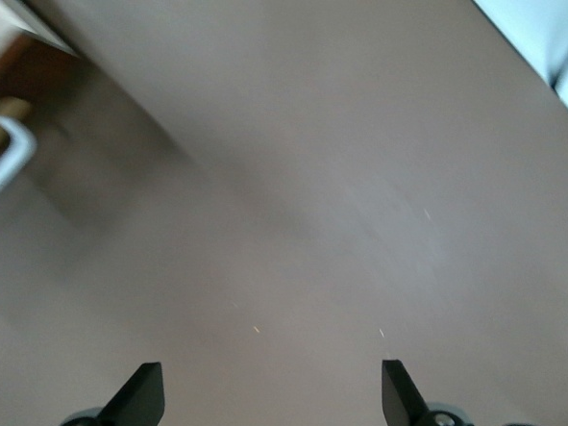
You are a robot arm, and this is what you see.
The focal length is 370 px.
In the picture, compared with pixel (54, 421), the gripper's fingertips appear higher.
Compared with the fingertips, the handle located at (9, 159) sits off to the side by 26.2 cm left.
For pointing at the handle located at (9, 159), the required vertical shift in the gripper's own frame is up.
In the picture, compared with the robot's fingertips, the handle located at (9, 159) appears higher.
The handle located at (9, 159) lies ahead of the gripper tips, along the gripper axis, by 20.4 cm.
